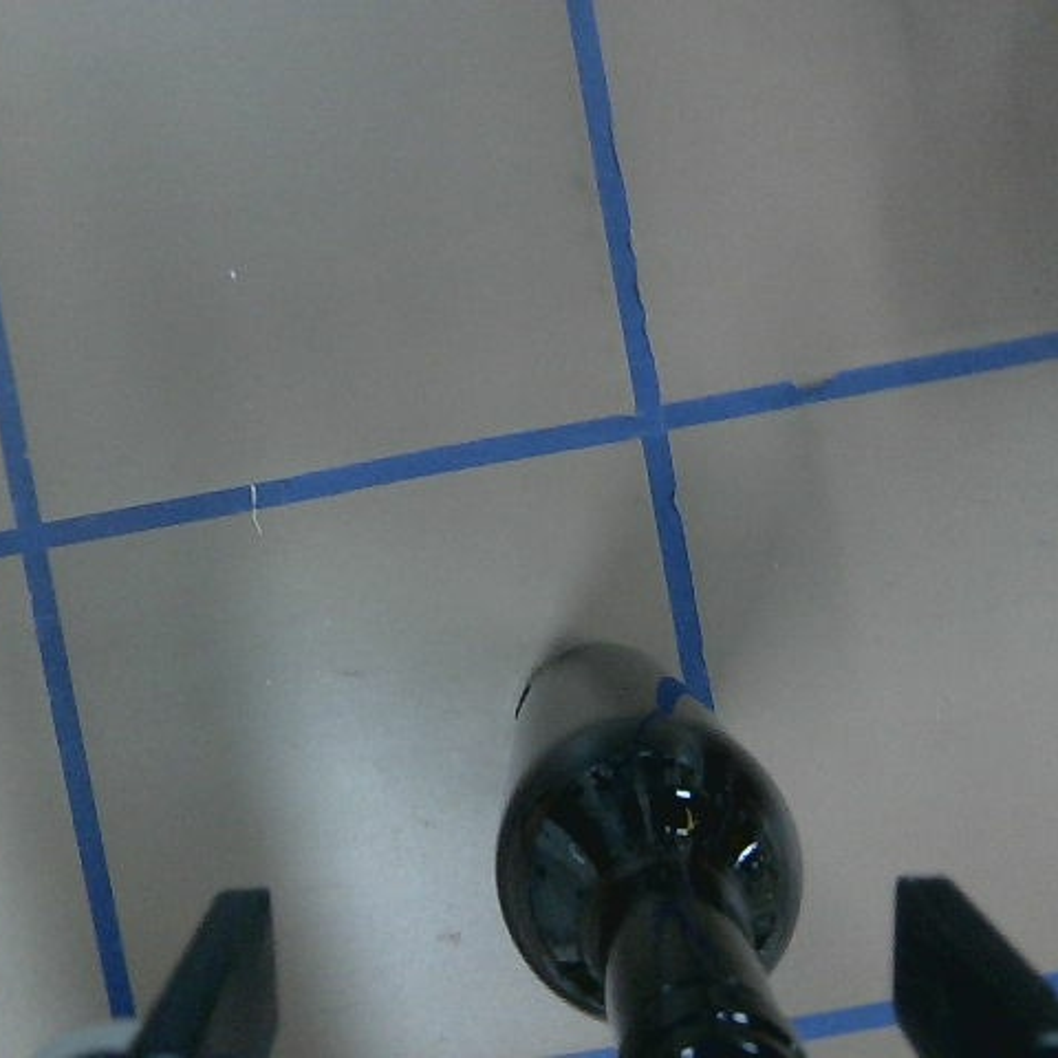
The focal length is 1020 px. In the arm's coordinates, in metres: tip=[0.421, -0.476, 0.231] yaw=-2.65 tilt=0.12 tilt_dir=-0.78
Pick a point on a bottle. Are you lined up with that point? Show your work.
Bottle: pixel (644, 847)
Going straight down, the gripper lands at: (566, 794)
Gap right in the image ≈ 0.016 m
Gap up in the image ≈ -0.008 m
Image right, in the arm's axes = (cos(yaw), sin(yaw)) = (cos(-2.65), sin(-2.65)) = (-0.882, -0.472)
Image up, in the arm's axes = (-sin(yaw), cos(yaw)) = (0.472, -0.882)
Move = gap right × image right + gap up × image up = 0.016 × (-0.882, -0.472) + (-0.008) × (0.472, -0.882) = (-0.018, 0.000) m
Goal = tip + move = (0.421, -0.476) + (-0.018, 0.000) = (0.403, -0.476) m
Distance to move = √((-0.018)² + 0.000²) = 0.018 m
Lined up (within 0.02 m)? 0.018 < 0.02, so yes
